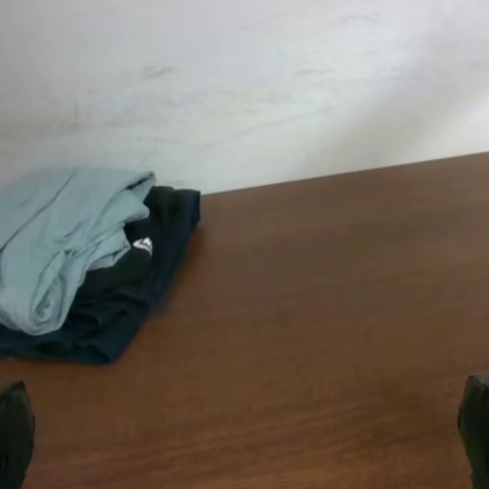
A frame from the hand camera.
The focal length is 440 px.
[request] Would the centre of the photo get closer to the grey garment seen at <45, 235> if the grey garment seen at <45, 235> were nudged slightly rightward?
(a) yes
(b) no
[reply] a
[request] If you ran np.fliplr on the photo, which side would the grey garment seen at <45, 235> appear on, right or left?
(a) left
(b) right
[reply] b
